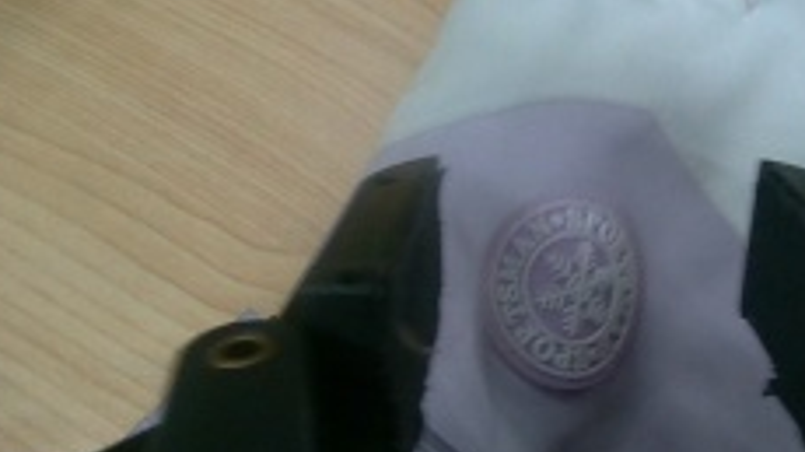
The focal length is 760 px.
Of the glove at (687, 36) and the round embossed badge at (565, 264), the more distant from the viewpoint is the glove.
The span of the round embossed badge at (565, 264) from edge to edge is 0.7in.
